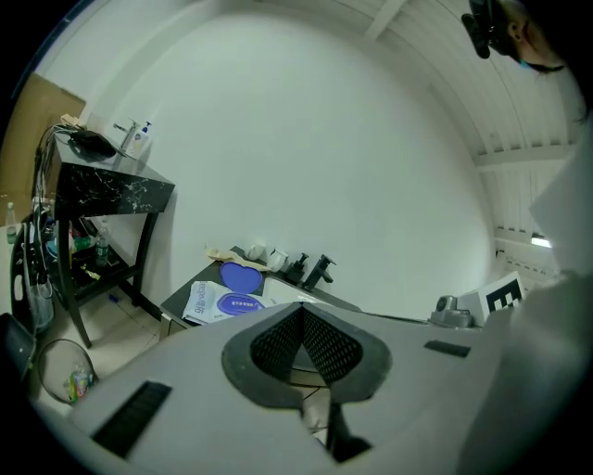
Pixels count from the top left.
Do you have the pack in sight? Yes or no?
yes
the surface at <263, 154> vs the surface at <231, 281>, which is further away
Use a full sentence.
From the camera's viewpoint, the farther of the surface at <263, 154> and the surface at <231, 281> is the surface at <263, 154>.
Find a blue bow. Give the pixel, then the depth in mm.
I don't see the blue bow anywhere in the frame.
